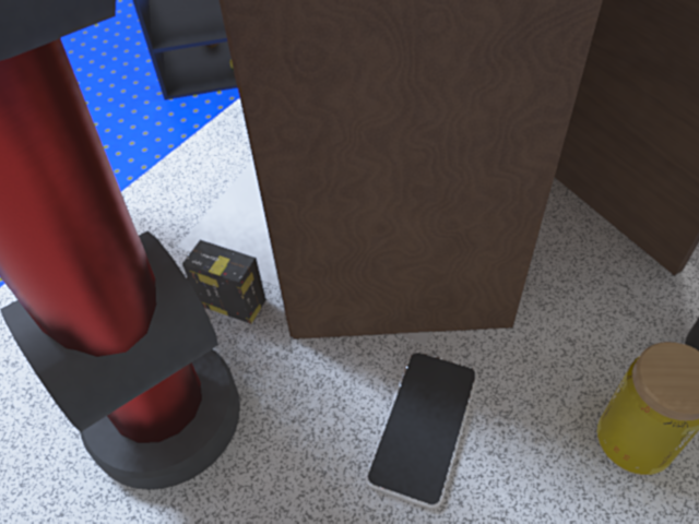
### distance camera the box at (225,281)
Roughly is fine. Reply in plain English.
That's 65 cm.

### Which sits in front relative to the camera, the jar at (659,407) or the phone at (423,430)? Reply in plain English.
That's the jar.

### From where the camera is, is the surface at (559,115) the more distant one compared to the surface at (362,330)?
nope

